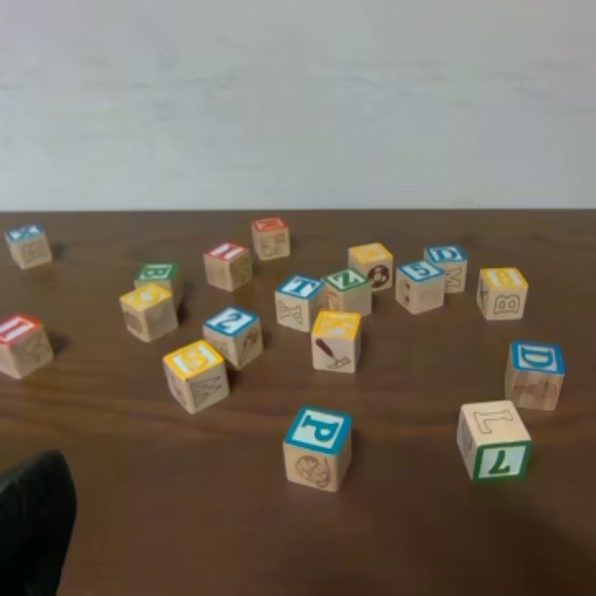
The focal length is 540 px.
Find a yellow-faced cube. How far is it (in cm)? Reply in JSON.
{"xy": [500, 282], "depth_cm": 41.8}
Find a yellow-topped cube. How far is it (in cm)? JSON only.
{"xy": [335, 331], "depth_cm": 36.7}
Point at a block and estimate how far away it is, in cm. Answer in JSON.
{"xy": [317, 444], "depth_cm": 28.2}
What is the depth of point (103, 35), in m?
0.54
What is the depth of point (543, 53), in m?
0.53
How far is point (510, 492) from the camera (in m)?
0.29
